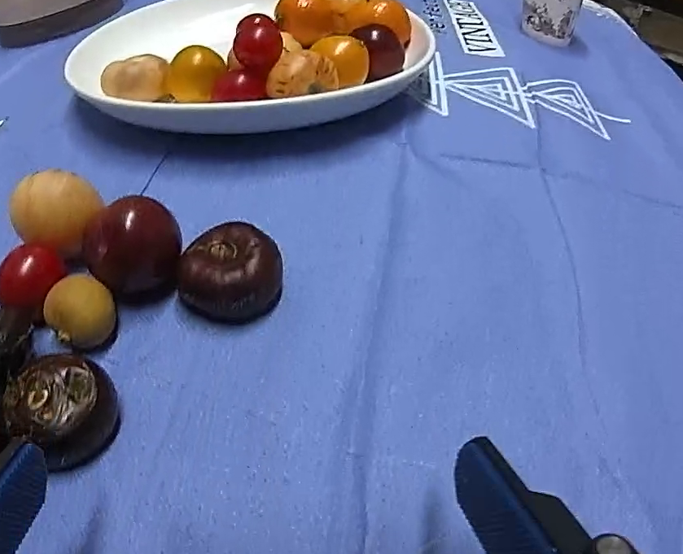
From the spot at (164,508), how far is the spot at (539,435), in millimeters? 131mm
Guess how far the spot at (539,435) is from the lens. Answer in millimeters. 165mm
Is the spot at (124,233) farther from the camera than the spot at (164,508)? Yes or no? yes
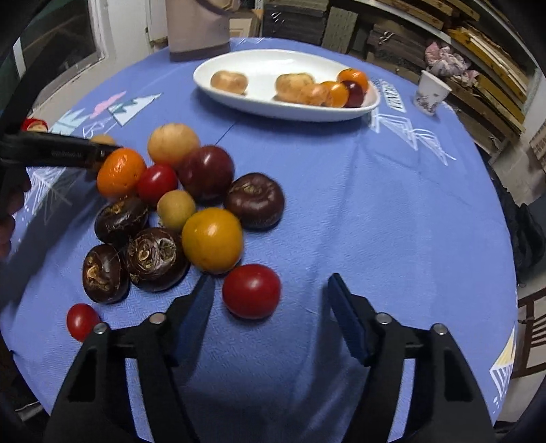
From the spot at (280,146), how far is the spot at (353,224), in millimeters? 100mm
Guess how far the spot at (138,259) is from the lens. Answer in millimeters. 107mm
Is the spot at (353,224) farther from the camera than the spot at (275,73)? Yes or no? no
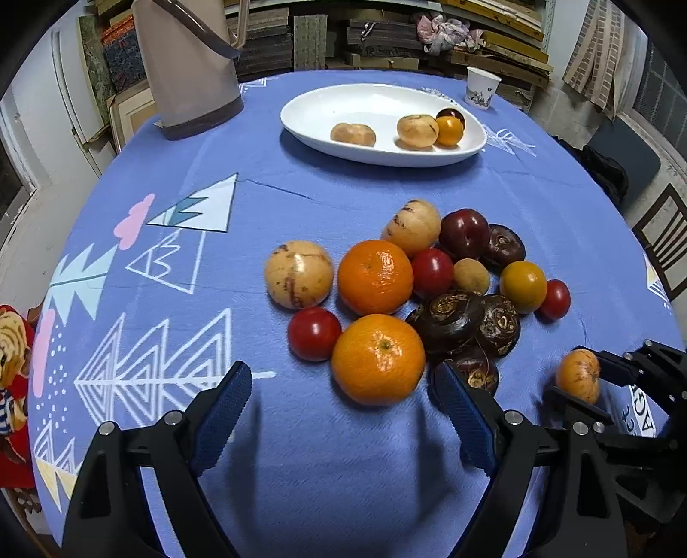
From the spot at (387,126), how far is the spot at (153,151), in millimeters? 378mm
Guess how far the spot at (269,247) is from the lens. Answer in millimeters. 198mm
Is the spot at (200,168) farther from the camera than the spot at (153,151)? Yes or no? no
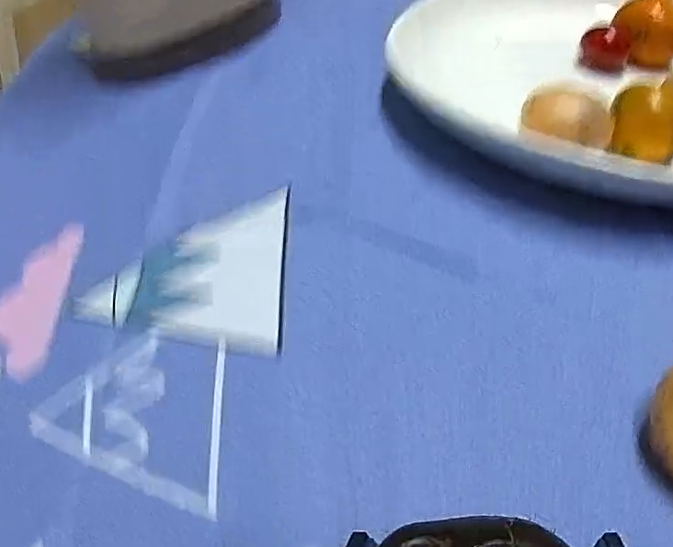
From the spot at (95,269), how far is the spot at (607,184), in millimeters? 233mm
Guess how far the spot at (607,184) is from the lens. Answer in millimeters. 207mm
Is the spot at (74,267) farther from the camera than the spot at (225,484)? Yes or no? yes
